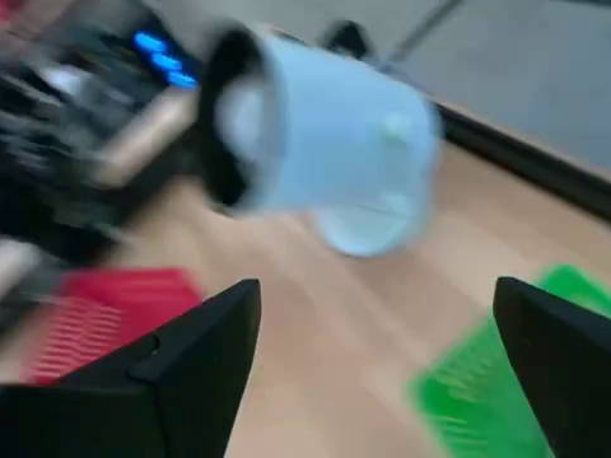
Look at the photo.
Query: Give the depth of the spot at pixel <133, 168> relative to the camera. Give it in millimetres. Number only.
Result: 570
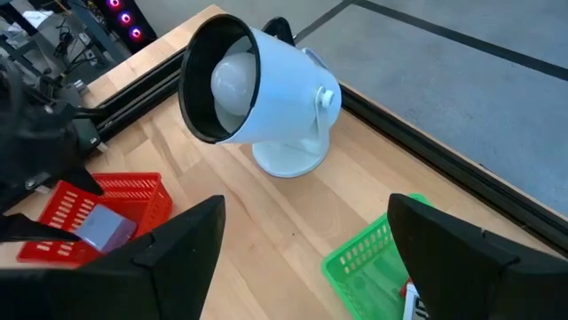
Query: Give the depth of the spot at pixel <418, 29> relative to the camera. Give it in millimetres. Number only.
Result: 1698
